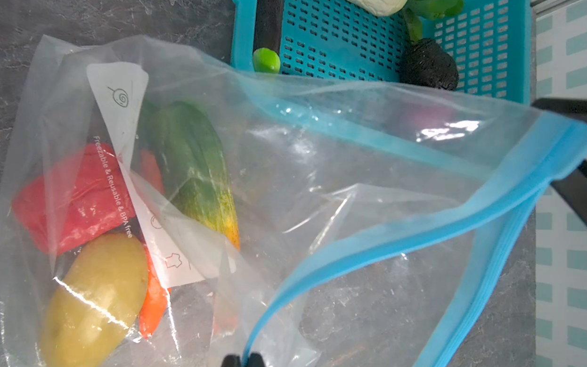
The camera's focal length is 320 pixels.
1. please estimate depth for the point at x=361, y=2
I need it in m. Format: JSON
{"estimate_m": 0.388}
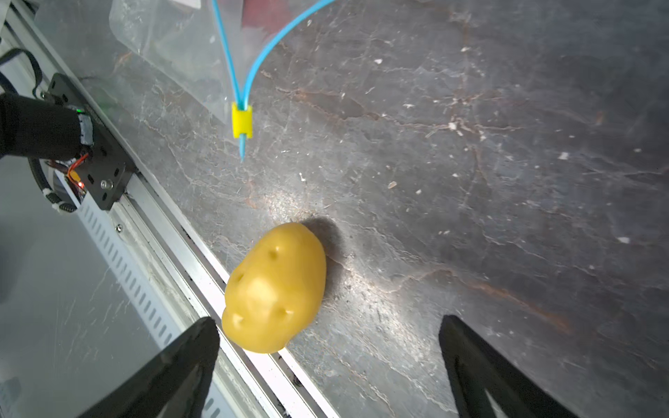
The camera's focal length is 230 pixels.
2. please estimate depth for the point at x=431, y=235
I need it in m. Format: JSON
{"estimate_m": 0.166}
